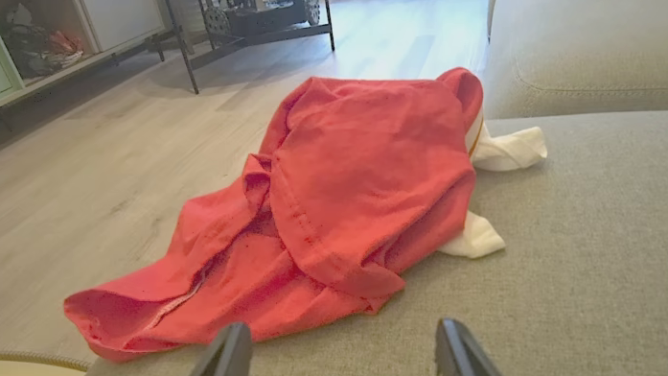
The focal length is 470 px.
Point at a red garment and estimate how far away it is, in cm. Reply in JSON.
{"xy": [295, 246], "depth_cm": 25.3}
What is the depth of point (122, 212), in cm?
119.2
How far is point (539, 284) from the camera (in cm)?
23.4
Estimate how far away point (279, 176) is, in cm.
27.9
